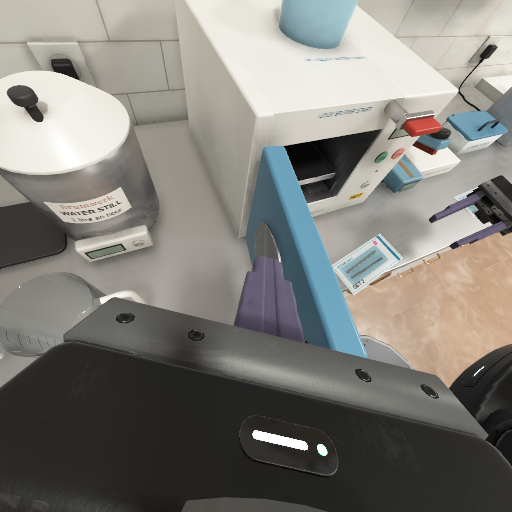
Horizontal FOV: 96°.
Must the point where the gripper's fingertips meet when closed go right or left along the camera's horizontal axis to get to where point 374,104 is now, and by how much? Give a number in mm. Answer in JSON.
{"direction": "right", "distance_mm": 158}

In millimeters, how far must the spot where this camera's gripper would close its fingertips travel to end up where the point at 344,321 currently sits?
79

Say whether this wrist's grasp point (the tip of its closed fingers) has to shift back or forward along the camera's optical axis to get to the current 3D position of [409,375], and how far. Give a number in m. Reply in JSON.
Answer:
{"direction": "back", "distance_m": 0.113}

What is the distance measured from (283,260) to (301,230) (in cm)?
4.8

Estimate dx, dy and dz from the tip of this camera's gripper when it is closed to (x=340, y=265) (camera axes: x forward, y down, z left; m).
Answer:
(0.336, 0.010, -0.185)

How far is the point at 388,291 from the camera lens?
1.522 m

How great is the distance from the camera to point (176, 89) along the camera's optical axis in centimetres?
59.3

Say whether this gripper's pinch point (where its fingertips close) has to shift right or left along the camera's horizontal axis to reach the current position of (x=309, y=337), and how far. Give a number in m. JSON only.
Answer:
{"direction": "right", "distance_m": 0.044}

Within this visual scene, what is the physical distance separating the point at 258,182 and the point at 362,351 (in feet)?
0.766

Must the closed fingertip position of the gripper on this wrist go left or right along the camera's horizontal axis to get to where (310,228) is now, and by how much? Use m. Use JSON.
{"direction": "right", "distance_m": 0.047}

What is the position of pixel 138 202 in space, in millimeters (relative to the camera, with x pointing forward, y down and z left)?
(406, -95, 209)

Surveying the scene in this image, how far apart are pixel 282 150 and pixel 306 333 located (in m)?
0.210

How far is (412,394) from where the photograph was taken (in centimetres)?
6.5

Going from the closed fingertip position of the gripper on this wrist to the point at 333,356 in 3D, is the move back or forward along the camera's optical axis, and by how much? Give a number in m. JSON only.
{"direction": "back", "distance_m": 0.113}

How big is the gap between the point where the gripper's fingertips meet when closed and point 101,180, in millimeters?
288

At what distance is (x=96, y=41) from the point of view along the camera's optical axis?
0.462 metres

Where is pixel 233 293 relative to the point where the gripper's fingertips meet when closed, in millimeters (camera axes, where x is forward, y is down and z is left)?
(272, 63, 53)

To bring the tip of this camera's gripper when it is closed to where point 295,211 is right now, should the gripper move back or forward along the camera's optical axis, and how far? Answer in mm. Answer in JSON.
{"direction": "forward", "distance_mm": 50}

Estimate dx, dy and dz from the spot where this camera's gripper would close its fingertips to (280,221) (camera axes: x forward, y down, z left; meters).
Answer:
(0.066, -0.050, -0.019)

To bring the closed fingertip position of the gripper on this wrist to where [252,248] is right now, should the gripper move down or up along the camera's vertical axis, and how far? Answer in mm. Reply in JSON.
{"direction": "up", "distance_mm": 26}
